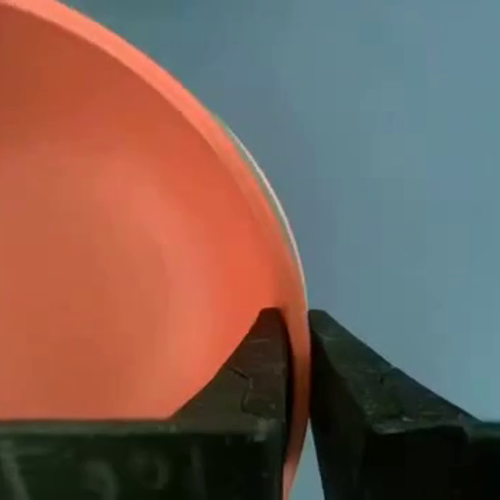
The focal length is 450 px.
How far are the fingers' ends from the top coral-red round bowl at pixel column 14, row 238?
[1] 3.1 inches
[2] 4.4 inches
[1] 3.1 inches
